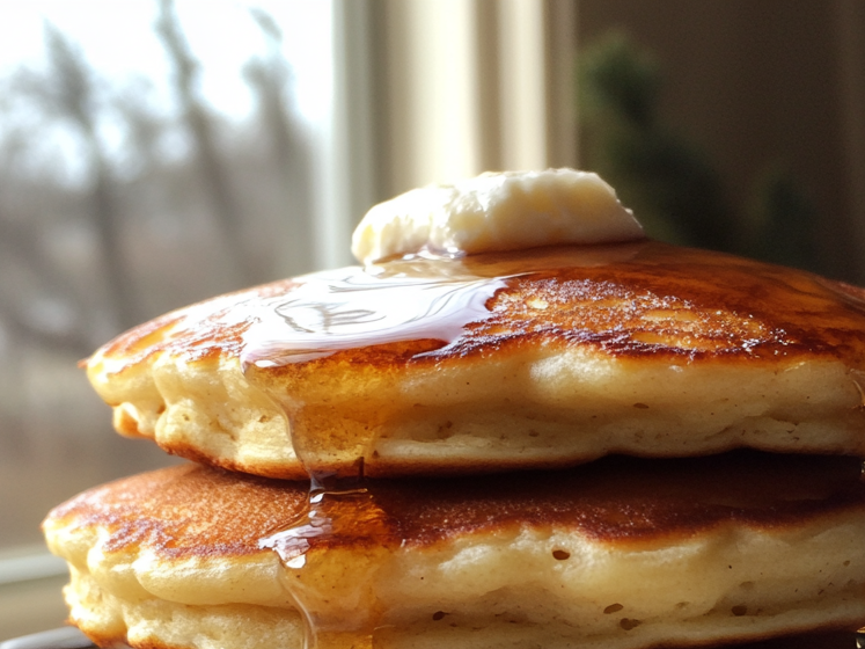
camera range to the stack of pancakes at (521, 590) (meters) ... 0.26
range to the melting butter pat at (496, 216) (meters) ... 0.30
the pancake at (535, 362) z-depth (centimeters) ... 26
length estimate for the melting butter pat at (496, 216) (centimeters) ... 4
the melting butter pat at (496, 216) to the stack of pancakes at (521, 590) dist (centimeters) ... 6
